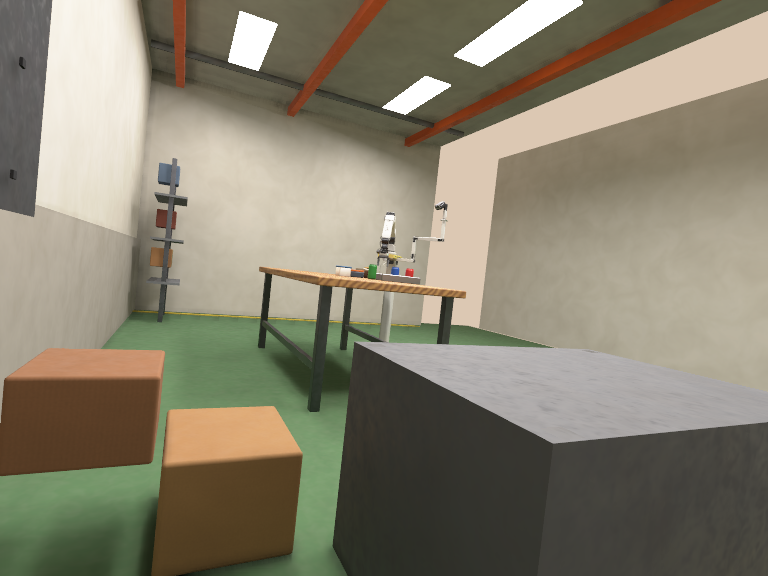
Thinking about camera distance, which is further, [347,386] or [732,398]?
[347,386]

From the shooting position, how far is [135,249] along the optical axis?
5195 millimetres

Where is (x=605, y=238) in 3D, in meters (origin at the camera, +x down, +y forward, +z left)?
(-0.697, 5.996, -3.118)

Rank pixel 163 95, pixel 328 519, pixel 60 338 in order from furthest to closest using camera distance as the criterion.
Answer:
1. pixel 163 95
2. pixel 60 338
3. pixel 328 519

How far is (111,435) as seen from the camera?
3.287 ft

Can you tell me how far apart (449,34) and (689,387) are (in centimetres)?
408.1

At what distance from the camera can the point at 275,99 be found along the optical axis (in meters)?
6.258

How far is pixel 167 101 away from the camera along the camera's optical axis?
18.856ft

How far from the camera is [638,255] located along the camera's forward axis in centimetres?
554.0

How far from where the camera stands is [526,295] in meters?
7.265

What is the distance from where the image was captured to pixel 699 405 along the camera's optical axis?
2.988 ft

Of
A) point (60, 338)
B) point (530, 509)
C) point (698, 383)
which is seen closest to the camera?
point (530, 509)

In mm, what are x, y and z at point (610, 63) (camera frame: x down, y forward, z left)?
(-2289, 4342, -2309)

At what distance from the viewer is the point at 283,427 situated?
1376 mm

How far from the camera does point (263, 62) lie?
5.140 m

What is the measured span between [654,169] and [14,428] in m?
6.475

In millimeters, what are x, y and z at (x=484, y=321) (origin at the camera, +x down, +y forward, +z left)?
(645, 8198, -1935)

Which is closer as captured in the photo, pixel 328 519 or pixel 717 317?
pixel 328 519

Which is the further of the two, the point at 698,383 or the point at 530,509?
the point at 698,383

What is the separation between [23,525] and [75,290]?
1513mm

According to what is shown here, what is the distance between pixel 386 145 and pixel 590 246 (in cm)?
359.4

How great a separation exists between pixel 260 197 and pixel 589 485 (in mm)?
6334

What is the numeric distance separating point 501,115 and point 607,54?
1849 mm
